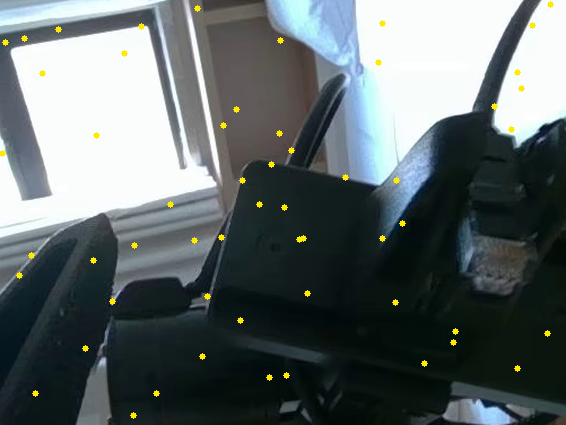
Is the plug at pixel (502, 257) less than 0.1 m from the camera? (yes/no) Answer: No.
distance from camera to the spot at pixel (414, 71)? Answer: 1.01 m.
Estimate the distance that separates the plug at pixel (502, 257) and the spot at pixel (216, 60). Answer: 2.25 m.
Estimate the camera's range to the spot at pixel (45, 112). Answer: 2.41 m.
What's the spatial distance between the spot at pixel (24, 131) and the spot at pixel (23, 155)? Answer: 0.08 m.
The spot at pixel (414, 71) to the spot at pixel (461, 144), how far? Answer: 0.90 m.
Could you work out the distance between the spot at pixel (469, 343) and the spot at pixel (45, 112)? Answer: 2.38 m.
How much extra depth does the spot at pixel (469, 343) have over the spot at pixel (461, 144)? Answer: 0.05 m.
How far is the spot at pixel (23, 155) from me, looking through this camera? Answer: 2.43 m.
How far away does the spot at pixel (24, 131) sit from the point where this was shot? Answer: 2.41 m.
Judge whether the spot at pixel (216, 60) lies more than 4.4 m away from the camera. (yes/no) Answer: No.
